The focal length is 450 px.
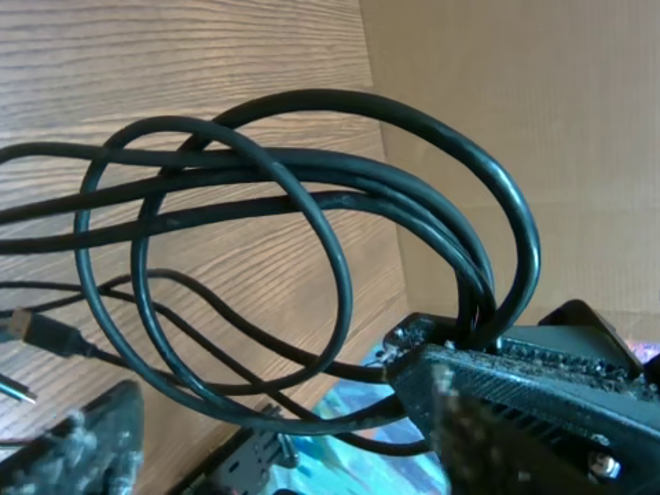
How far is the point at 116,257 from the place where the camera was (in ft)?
1.293

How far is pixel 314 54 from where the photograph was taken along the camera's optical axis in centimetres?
63.5

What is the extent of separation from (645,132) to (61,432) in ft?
2.335

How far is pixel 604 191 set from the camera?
2.101 ft

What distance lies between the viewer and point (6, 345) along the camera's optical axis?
32.2 centimetres

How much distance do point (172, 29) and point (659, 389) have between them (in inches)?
18.83

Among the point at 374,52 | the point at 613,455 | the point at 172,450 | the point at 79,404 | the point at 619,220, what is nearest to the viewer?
the point at 613,455

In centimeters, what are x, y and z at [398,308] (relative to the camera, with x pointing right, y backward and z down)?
(12.5, -84.1, 11.4)

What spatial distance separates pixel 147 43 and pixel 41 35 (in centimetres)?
9.9

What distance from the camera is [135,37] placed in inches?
16.14

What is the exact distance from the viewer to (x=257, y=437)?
1.658ft

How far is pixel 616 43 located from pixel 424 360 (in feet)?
2.085

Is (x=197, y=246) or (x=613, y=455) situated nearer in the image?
(x=613, y=455)

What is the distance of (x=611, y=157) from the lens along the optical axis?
623 millimetres

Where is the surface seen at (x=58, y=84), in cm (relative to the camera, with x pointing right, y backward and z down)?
(-22.5, -35.3, -13.5)

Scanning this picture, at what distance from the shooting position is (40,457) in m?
0.059

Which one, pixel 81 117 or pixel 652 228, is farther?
pixel 652 228
